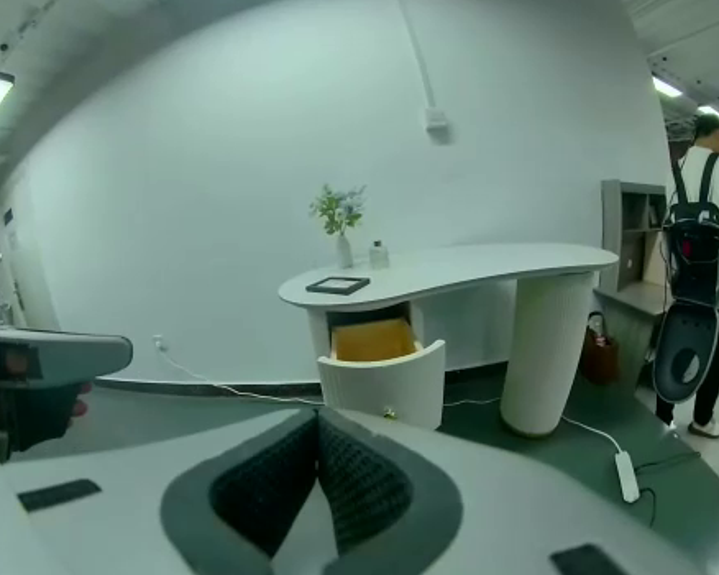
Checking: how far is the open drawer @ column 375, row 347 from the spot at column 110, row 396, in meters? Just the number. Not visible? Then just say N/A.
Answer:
2.159
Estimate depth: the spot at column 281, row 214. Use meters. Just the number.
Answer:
1.092
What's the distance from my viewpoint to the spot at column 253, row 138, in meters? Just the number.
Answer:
0.996
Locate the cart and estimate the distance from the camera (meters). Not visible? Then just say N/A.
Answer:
N/A
